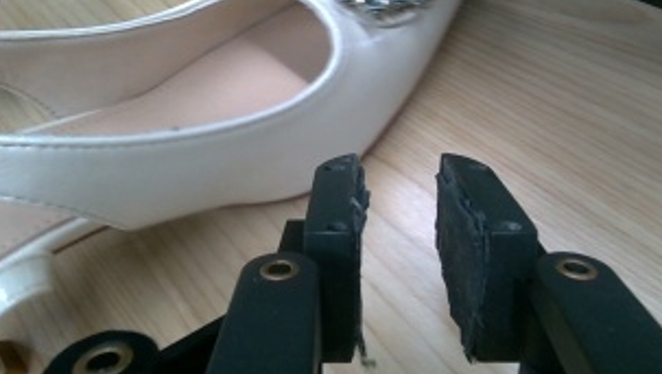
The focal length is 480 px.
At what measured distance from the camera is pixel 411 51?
13.8 centimetres

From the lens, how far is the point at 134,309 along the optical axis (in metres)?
0.152

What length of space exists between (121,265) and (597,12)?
7.24 inches

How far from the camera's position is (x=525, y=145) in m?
0.142

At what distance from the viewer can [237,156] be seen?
0.130 meters

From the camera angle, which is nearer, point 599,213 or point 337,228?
point 337,228

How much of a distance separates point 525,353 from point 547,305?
15mm

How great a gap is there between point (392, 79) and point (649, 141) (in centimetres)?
7.8

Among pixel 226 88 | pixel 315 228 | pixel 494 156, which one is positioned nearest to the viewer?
pixel 315 228

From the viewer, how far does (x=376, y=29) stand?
0.129m

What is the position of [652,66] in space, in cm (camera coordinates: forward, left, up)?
(14.3, -10.3, 3.8)

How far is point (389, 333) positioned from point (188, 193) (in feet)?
0.220

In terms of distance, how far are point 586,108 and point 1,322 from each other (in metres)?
0.201

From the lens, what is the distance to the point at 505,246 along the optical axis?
72 mm

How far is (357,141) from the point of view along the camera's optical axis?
14.7 cm

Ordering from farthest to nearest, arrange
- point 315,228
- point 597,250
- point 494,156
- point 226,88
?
point 226,88
point 494,156
point 597,250
point 315,228

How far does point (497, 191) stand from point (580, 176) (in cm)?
6.6

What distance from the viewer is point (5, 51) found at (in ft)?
0.513

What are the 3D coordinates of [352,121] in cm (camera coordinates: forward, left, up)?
(13.5, -0.6, 1.9)

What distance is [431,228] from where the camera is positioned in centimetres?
13.8

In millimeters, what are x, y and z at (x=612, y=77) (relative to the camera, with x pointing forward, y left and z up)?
(145, -90, 35)

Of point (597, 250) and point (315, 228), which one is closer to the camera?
point (315, 228)

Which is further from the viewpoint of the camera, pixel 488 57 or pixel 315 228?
pixel 488 57
